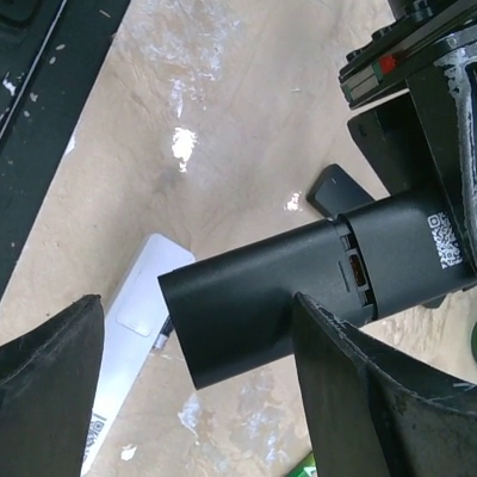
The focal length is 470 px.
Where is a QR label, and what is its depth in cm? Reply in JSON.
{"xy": [443, 231], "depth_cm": 15.9}
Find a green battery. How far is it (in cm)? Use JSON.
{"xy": [304, 470], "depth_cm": 33.2}
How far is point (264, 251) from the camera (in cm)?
15.3
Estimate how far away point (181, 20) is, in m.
0.343
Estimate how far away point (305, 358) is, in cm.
12.7
